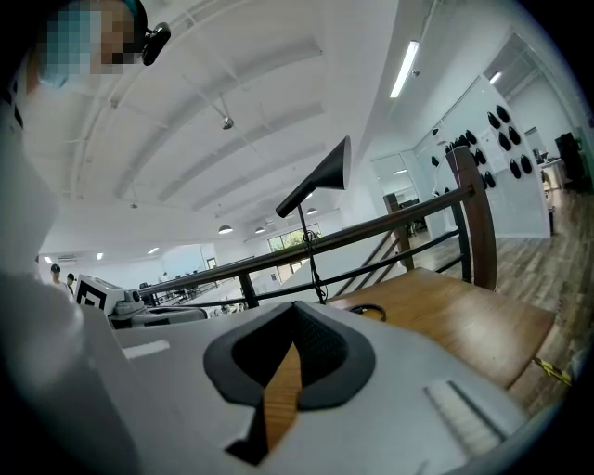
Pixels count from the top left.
Question: Compared with point <283, 228>, is point <307, 153> closer to the camera? Write 1 for yes and 0 for no.
Answer: 1

Question: How much further from the lens than point <263, 124> is point <214, 193> in metres? Use a full sentence.
Answer: The depth of point <214, 193> exceeds that of point <263, 124> by 1.9 metres.

Question: Which has the larger depth value, point <215, 207> or point <397, 128>? Use a full sentence.
Answer: From the camera's viewpoint, the farther of point <215, 207> and point <397, 128> is point <215, 207>.

Question: Camera distance of point <166, 181> in metres? Use a full sentence.
Answer: The distance from the camera to point <166, 181> is 3.1 metres.

Question: Report the point-to-point distance between point <215, 207> and point <283, 228>. Use metres. Use a full sentence.
Answer: A straight line from point <215, 207> to point <283, 228> would be 3.4 metres long.

